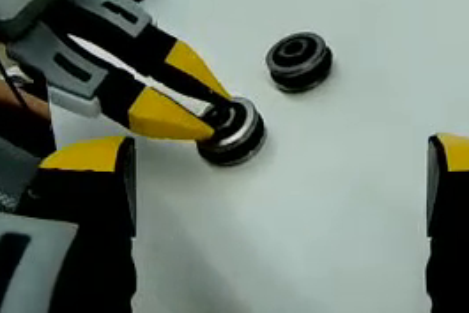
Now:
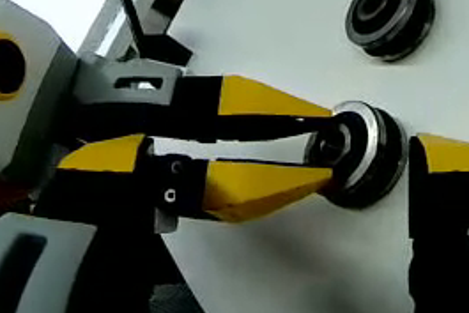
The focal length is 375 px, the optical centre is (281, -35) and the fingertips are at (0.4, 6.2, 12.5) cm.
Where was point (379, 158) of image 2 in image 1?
[241, 140]
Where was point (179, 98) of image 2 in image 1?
[142, 36]
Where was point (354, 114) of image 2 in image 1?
[243, 107]
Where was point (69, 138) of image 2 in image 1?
[54, 23]
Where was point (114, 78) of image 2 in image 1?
out of view
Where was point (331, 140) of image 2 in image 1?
[221, 114]
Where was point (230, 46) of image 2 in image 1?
[182, 11]
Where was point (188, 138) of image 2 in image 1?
[130, 65]
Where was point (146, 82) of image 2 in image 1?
[124, 13]
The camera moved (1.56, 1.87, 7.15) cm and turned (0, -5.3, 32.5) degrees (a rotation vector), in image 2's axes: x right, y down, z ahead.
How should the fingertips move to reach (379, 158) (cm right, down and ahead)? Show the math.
Match in image 1: (241, 140)
Lens distortion: too large to triangulate
Estimated depth ~ 11.9 cm
Right of the camera ~ 3.5 cm
Down from the camera ~ 6.9 cm
From the fingertips = (right, down, depth) - fingertips = (3.5, 6.9, 11.9) - (0.4, 6.2, 12.5) = (3.1, 0.7, -0.6) cm
Between the fingers? maybe
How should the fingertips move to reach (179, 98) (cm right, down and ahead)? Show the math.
Match in image 1: (142, 36)
Lens distortion: significant, but it mostly cancels in the depth
With the camera's turn undone = (142, 36) rotated by (0, 5.3, -32.5) degrees = (236, 87)
Parallax in x = 236 - 179 = 57 px
Pixels from centre = 236 - 281 = -45 px
Depth = (focal length * move right - pixels from centre * move ahead) / parallax = (375 * 1.56 - (-45) * 7.15) / 57 = (585 - (-321.75)) / 57 = 906.75 / 57 = 15.9 cm
Right of the camera ~ -4.6 cm
Down from the camera ~ 6.1 cm
From the fingertips = (right, down, depth) - fingertips = (-4.6, 6.1, 15.9) - (0.4, 6.2, 12.5) = (-5.0, -0.1, 3.4) cm
Between the fingers? no
